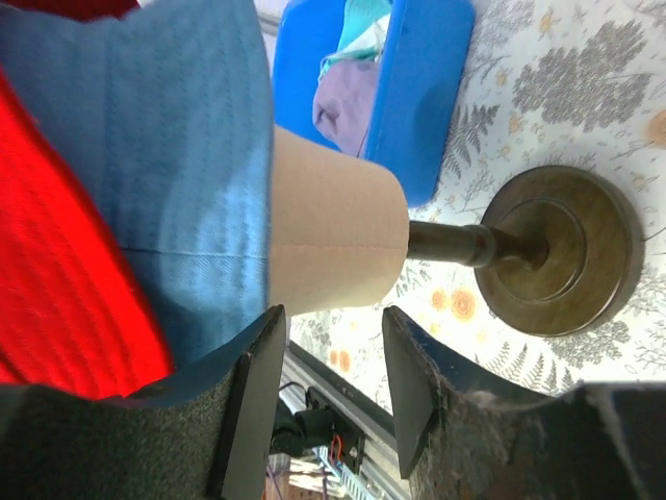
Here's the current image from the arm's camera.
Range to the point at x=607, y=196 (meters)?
I'd say 0.318 meters.

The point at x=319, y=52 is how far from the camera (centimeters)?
It's roughly 73.0 centimeters from the lens.

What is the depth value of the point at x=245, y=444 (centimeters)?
The depth is 8.1 centimeters.

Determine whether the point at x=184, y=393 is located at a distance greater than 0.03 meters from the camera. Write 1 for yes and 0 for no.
1

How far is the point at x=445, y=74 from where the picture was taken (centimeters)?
Its depth is about 46.7 centimeters.

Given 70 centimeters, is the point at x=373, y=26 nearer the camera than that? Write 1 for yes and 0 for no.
1

